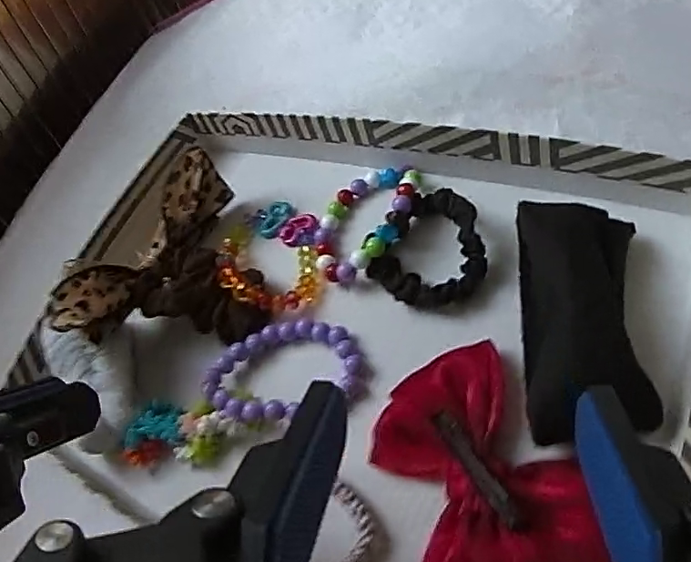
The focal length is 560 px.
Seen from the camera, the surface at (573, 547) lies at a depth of 164 mm.
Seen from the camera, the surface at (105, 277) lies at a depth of 269 mm.
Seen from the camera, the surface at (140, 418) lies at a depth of 253 mm.
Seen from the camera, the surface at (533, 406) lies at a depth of 188 mm.
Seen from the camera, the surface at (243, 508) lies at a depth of 84 mm.
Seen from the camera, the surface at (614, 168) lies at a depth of 232 mm.
